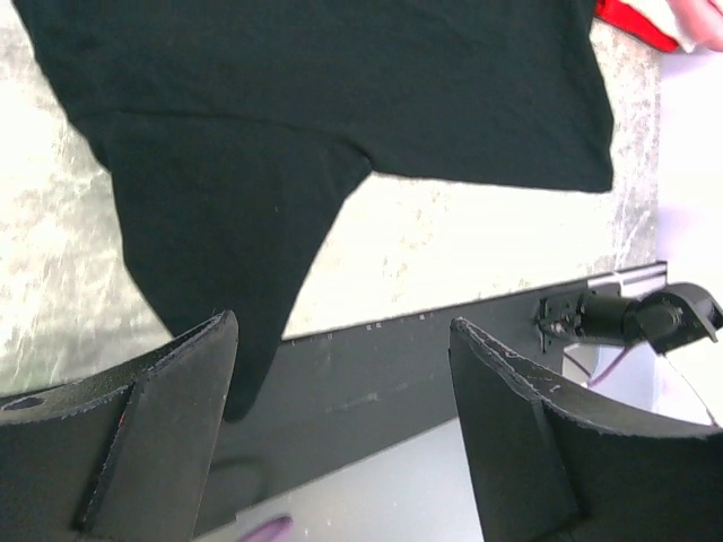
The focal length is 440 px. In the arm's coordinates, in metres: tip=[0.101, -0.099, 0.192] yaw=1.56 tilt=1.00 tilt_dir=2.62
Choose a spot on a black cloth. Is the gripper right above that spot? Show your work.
Black cloth: at (234, 119)
Spot straight below the gripper: (189, 287)
Gap right in the picture: about 0.030 m
Gap up in the picture: about 0.114 m
Picture right, in the arm's axes = (cos(yaw), sin(yaw)) = (cos(1.56), sin(1.56)) = (0.011, 1.000)
Picture up, in the arm's axes = (-sin(yaw), cos(yaw)) = (-1.000, 0.011)
Move = gap right * picture right + gap up * picture up = 0.030 * (0.011, 1.000) + 0.114 * (-1.000, 0.011) = (-0.114, 0.031) m
New position = tip + move = (0.101, -0.099) + (-0.114, 0.031) = (-0.013, -0.068) m
Distance to move = sqrt((-0.114)^2 + 0.031^2) = 0.118 m
Lined up (within 0.02 m)? 0.118 >= 0.02, so no
